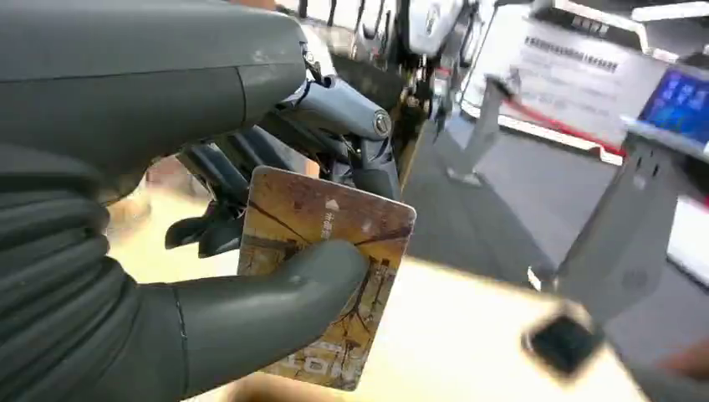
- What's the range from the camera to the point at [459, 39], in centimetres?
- 222.3 cm
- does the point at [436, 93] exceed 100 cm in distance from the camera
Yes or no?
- yes
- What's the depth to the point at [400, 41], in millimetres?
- 2178 mm
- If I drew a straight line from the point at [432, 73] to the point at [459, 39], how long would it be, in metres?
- 0.251 m
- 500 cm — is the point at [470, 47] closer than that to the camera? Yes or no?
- yes
